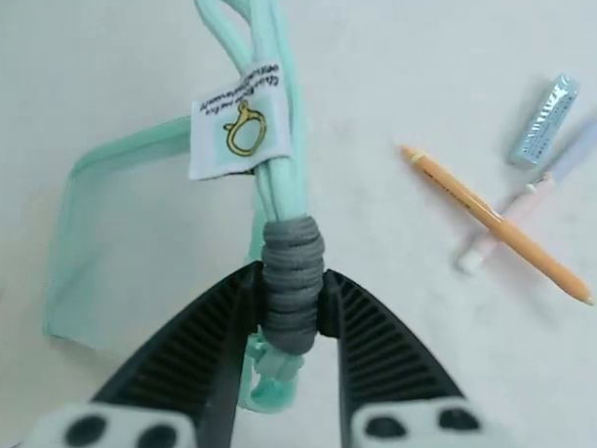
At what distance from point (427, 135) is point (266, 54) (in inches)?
7.56

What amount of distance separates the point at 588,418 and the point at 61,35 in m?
0.454

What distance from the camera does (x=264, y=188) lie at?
12.8cm

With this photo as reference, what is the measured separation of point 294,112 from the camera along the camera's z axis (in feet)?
0.436

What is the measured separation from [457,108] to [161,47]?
8.31 inches

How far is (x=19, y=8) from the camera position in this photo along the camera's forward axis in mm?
329

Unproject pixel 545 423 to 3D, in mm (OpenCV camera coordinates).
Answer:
(166, 133, 291)

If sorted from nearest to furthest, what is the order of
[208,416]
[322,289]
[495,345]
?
[208,416] → [322,289] → [495,345]

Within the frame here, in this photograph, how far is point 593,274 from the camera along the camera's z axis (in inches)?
11.71

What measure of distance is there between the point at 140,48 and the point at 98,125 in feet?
0.206

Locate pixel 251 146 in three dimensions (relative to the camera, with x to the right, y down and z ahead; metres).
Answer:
(-0.014, -0.023, 0.129)

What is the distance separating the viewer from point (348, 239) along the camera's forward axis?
301 millimetres

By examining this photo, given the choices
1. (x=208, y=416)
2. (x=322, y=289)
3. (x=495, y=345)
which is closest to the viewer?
(x=208, y=416)

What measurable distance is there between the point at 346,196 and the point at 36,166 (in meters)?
0.222

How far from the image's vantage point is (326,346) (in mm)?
305

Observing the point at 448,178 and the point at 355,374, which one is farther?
the point at 448,178

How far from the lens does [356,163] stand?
0.984ft

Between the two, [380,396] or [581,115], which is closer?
[380,396]

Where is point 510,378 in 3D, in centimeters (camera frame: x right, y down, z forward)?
(14.3, 10.4, 29.4)

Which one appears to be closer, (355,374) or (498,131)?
(355,374)

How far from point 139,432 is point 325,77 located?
27.0 centimetres

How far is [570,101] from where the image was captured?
11.96 inches

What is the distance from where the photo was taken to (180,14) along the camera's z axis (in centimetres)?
31.5
